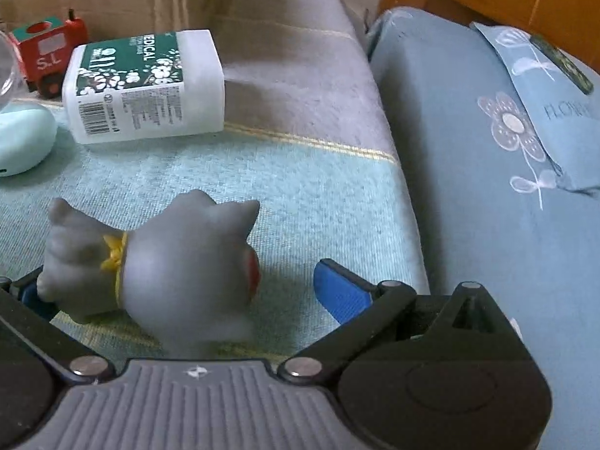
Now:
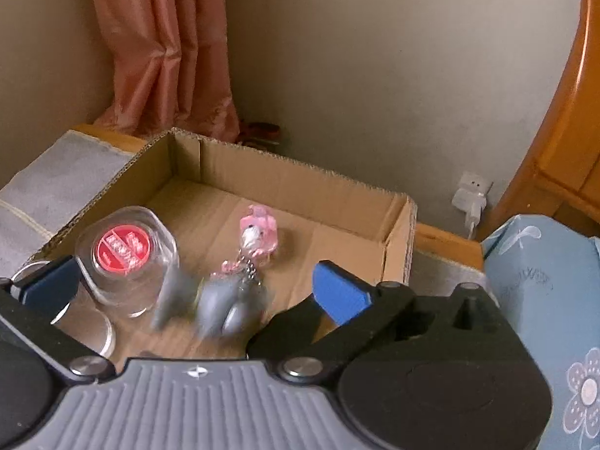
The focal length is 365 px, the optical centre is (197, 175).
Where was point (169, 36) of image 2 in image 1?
out of view
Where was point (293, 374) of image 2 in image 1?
on the gripper
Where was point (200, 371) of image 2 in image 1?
on the gripper
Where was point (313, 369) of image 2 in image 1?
on the gripper
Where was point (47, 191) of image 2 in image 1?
out of view
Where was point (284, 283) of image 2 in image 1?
out of view
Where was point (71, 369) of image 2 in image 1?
on the gripper
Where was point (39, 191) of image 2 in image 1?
out of view
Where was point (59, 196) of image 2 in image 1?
out of view
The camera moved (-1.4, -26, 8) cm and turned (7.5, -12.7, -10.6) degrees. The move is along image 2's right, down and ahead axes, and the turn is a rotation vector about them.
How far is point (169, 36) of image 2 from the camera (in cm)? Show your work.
Match in image 1: out of view, so can't triangulate
Estimated depth ~ 60.0 cm
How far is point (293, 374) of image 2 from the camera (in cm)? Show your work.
Match in image 1: it moves with the camera, so can't triangulate
Estimated depth ~ 5.5 cm
